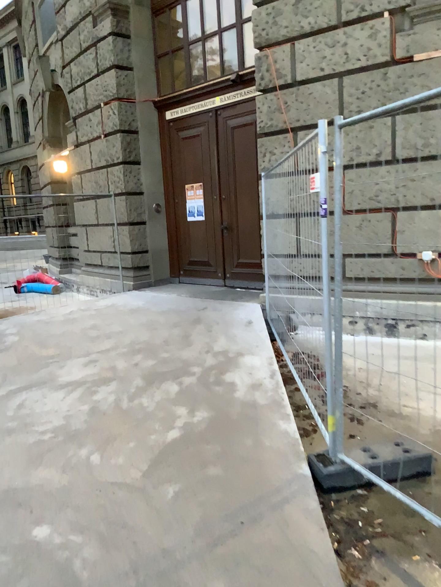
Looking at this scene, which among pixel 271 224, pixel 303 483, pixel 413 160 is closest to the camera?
pixel 413 160

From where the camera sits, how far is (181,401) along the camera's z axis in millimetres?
3645

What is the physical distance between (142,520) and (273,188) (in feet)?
7.89

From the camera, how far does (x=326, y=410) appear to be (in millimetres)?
2787

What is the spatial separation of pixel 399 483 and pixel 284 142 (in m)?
2.21

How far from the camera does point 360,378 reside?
13.1 feet

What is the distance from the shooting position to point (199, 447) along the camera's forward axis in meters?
2.97

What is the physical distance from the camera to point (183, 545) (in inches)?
84.6

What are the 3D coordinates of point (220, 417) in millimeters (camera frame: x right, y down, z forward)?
(7, 900, 3361)

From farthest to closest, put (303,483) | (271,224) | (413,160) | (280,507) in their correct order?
(271,224)
(303,483)
(280,507)
(413,160)

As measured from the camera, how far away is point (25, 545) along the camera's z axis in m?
2.18

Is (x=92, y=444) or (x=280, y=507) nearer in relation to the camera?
(x=280, y=507)

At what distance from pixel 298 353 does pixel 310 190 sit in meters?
1.31

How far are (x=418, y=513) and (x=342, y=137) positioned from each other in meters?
1.88

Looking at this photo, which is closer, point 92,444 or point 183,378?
point 92,444

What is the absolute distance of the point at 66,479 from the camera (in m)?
2.71

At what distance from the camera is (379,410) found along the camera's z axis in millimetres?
3602

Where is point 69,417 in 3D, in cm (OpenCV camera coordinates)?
(-108, 93, 348)

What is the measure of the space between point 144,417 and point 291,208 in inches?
70.6

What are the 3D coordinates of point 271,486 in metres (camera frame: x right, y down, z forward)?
(0.27, 1.05, 2.56)

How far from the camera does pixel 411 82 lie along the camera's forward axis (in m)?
2.10

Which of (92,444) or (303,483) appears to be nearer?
(303,483)

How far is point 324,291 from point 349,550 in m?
1.24
